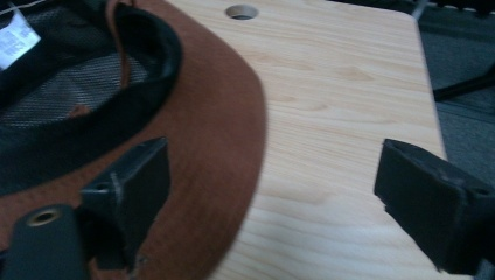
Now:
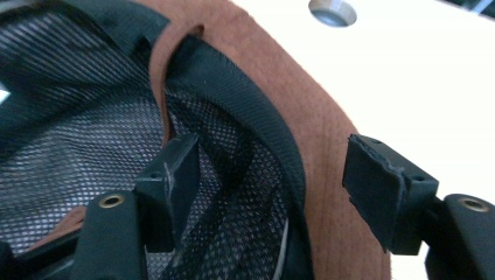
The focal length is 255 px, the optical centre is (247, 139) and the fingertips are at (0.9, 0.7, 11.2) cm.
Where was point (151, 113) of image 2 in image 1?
[118, 59]
